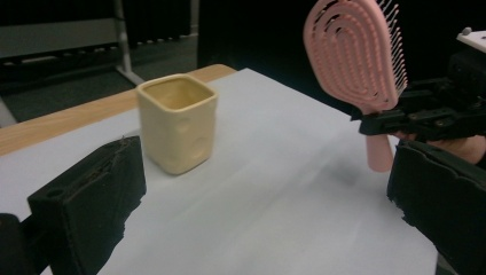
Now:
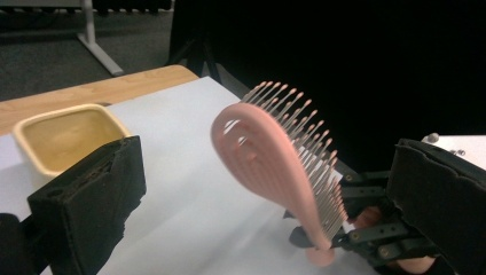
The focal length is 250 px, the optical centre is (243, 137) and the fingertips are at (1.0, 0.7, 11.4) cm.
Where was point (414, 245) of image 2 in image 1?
[463, 115]
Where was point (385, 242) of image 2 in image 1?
[439, 118]
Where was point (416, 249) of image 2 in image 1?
[466, 119]
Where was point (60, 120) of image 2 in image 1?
[160, 87]
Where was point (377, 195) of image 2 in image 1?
[426, 94]
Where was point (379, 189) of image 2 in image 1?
[427, 91]
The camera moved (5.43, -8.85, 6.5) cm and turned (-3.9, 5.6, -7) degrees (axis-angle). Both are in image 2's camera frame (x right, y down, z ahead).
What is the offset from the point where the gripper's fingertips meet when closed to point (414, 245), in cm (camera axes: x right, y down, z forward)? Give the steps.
Match in image 1: (463, 115)
Lens distortion: small
With the camera's turn undone = (463, 115) rotated by (3.9, -5.6, 7) degrees = (426, 124)
Disparity in y = 124 - 245 = -121 px
Pixels from centre = 124 - 137 = -13 px
Depth = (focal length × move down - pixels from centre × move ahead) / disparity = (250 × (-8.85) - (-13) × 6.5) / (-121) = (-2212.5 - (-84.5)) / (-121) = -2128 / (-121) = 17.6 cm
Right of the camera ≈ 12.2 cm
Down from the camera ≈ 7.7 cm
From the fingertips = (right, down, depth) - fingertips = (12.2, 7.7, 17.6) - (1.0, 0.7, 11.4) = (11.2, 7.0, 6.2) cm
Would closing now pinch that exact spot? no
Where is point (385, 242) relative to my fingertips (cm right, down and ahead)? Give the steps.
Match in image 1: (439, 118)
Lens distortion: small
With the camera's turn undone = (439, 118) rotated by (3.9, -5.6, 7) degrees = (405, 124)
Disparity in y = 124 - 242 = -118 px
Pixels from centre = 124 - 137 = -13 px
Depth = (focal length × move down - pixels from centre × move ahead) / disparity = (250 × (-8.85) - (-13) × 6.5) / (-118) = (-2212.5 - (-84.5)) / (-118) = -2128 / (-118) = 18.0 cm
Right of the camera ≈ 10.4 cm
Down from the camera ≈ 7.7 cm
From the fingertips = (right, down, depth) - fingertips = (10.4, 7.7, 18.0) - (1.0, 0.7, 11.4) = (9.4, 7.0, 6.6) cm
Would closing now pinch that exact spot? no
